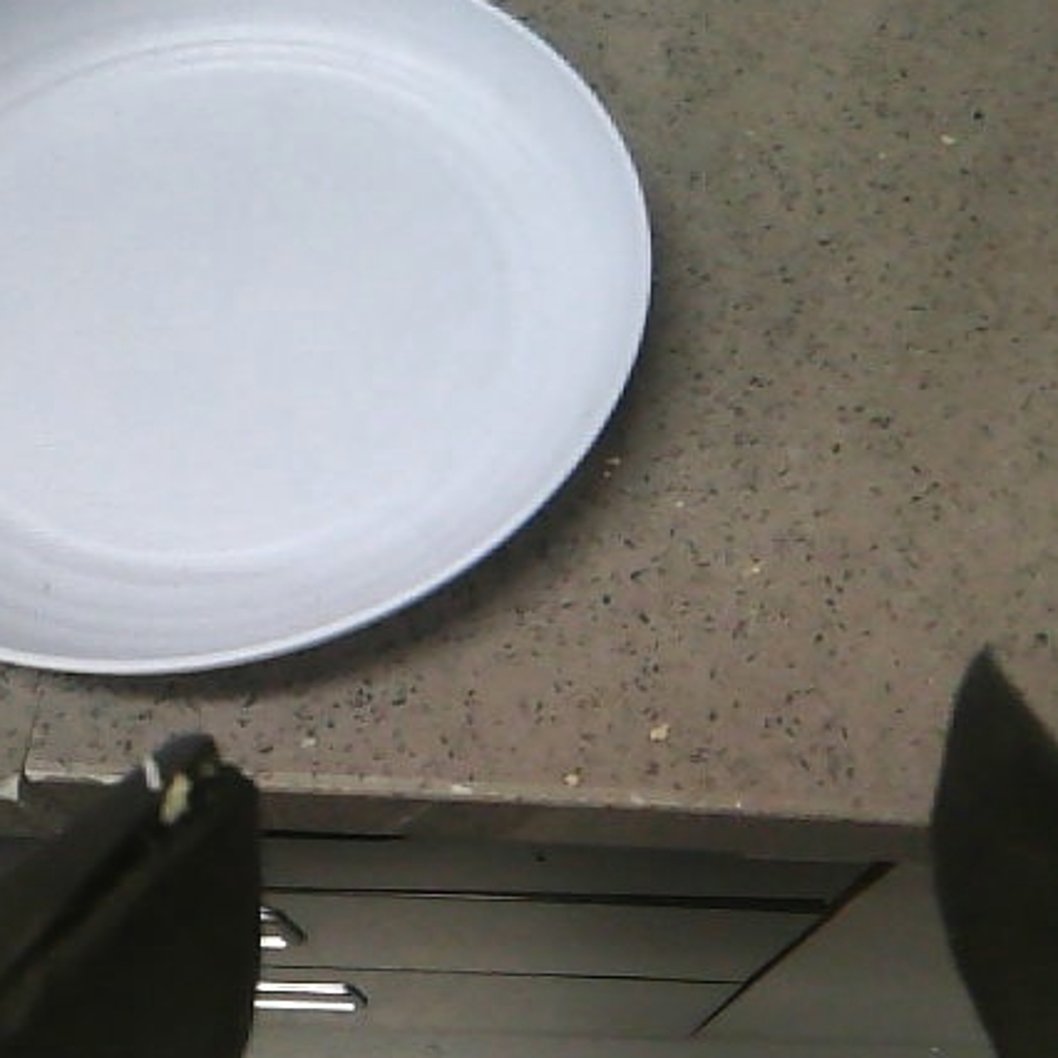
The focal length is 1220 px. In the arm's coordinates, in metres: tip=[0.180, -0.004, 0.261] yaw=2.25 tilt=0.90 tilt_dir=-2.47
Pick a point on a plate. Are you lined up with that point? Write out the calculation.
Plate: pixel (199, 289)
Where the gripper would land if lowered straight down: (591, 1032)
Error right in the picture ≈ -0.102 m
Error up in the picture ≈ 0.186 m
Picture right, in the arm's axes = (cos(yaw), sin(yaw)) = (cos(2.25), sin(2.25)) = (-0.628, 0.778)
Picture up, in the arm's axes = (-sin(yaw), cos(yaw)) = (-0.778, -0.628)
Move = error right × picture right + error up × picture up = -0.102 × (-0.628, 0.778) + 0.186 × (-0.778, -0.628) = (-0.081, -0.196) m
New position = tip + move = (0.180, -0.004) + (-0.081, -0.196) = (0.099, -0.200) m
Length of the move = √((-0.081)² + (-0.196)²) = 0.212 m
Lined up (within 0.02 m)? 0.212 ≥ 0.02, so no
